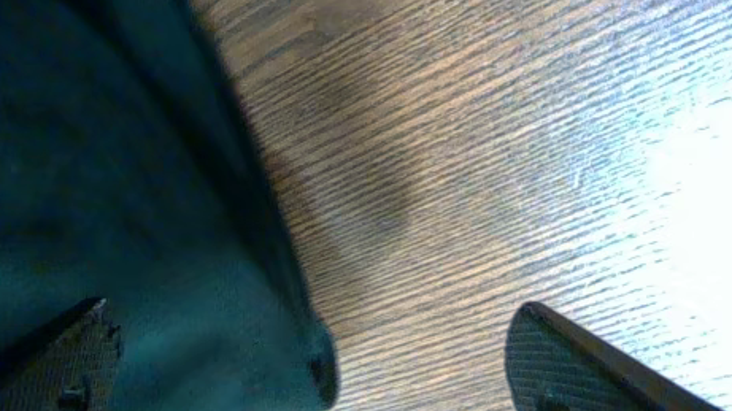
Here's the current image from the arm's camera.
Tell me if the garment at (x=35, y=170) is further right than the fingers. no
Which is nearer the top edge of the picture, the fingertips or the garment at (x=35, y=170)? The garment at (x=35, y=170) is closer to the top edge than the fingertips.
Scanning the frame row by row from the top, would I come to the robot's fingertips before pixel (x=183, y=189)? No.
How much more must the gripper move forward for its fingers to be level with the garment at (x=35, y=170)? About 60 millimeters, forward only.
